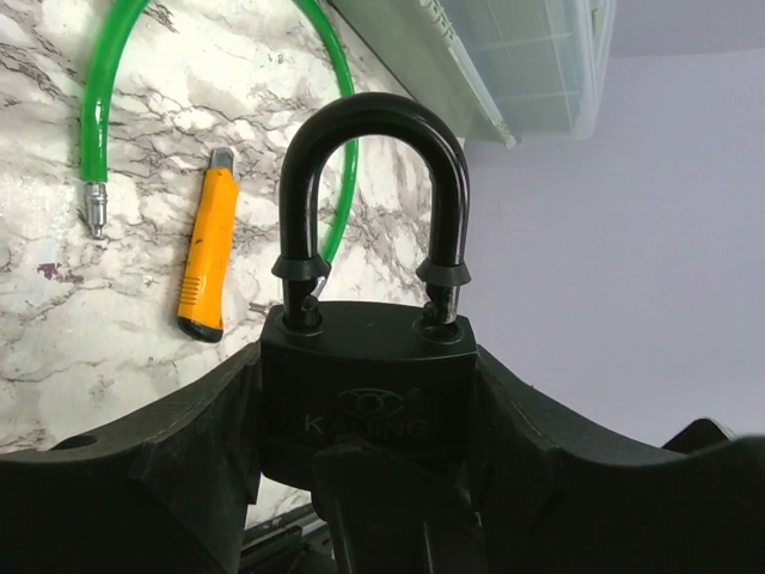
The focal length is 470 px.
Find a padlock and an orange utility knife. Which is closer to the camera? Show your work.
Padlock: pixel (378, 373), depth ≈ 10.9 cm
Orange utility knife: pixel (200, 307), depth ≈ 32.8 cm
Comparison: 10.9 < 32.8
Answer: padlock
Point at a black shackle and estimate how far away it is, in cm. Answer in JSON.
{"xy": [365, 114], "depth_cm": 9.2}
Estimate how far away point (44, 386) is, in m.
0.265
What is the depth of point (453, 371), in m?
0.113
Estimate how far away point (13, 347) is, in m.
0.248
